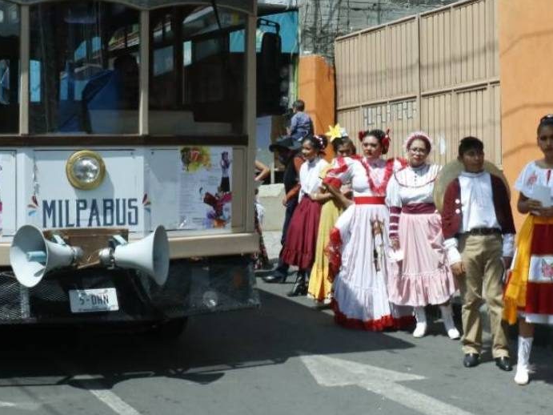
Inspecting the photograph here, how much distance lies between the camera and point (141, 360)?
844cm

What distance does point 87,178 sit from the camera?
7.54 meters

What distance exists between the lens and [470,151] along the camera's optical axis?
8067mm

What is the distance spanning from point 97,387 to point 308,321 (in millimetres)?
3343

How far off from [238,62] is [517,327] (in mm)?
3435

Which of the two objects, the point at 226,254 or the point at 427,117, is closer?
the point at 226,254

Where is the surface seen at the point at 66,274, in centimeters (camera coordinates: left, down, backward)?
(143, 46, -740)

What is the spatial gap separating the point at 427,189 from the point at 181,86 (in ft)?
8.78

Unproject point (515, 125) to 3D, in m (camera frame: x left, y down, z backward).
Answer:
(-2.90, -0.99, -13.07)

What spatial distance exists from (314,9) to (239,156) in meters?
11.4

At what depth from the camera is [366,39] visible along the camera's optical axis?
1796cm

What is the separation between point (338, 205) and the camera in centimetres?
1079

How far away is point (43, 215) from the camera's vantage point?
294 inches

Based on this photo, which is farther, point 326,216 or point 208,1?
point 326,216

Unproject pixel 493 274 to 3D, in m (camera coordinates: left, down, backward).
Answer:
(-1.63, 0.50, -8.14)

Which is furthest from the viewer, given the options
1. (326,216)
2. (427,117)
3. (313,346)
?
(427,117)

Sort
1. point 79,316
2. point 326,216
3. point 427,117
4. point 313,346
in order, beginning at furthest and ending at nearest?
point 427,117 → point 326,216 → point 313,346 → point 79,316

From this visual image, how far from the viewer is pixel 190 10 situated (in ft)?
26.1

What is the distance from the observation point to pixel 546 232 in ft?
24.2

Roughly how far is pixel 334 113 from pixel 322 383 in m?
11.9

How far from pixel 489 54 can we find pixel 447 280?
541 centimetres

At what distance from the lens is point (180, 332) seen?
9.09 meters

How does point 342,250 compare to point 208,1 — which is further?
point 342,250
